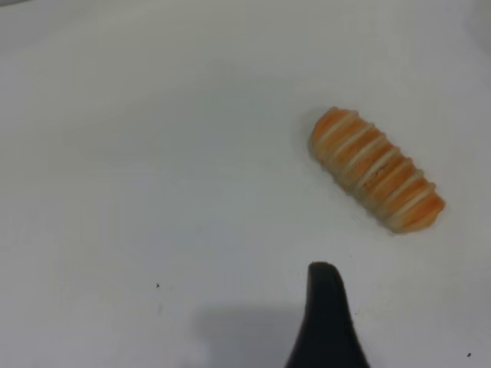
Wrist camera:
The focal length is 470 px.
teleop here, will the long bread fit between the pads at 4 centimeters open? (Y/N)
N
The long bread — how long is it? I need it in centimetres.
Around 14.8 centimeters
